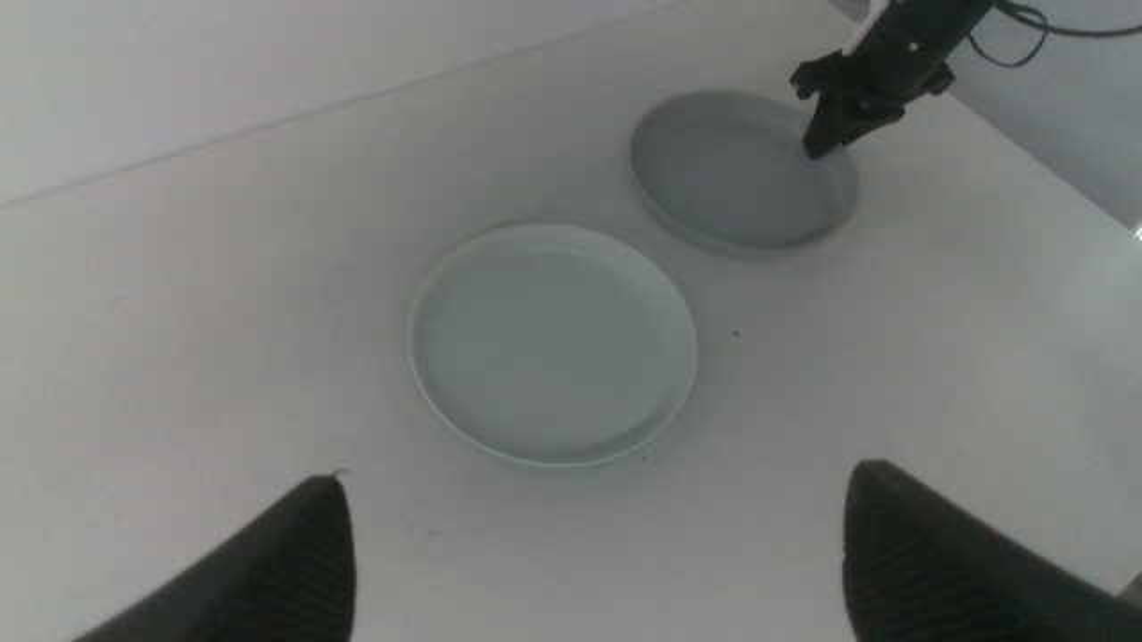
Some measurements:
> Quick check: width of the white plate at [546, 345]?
Roughly 0.185 meters
